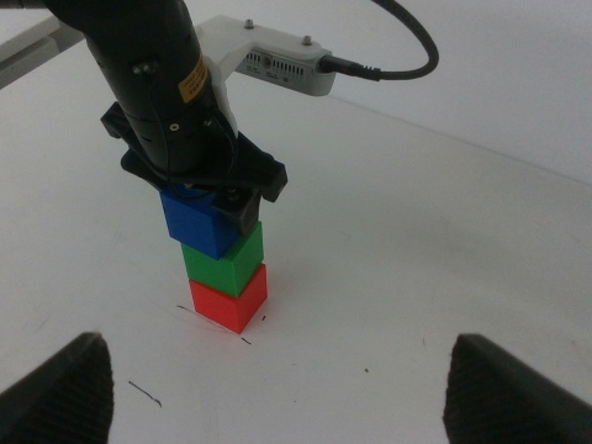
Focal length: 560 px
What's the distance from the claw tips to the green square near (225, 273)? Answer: About 13.4 in straight-line.
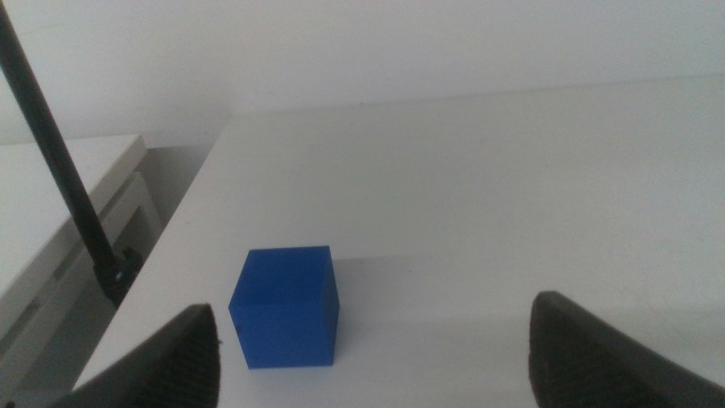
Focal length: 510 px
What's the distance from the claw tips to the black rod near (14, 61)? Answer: About 14.6 in straight-line.
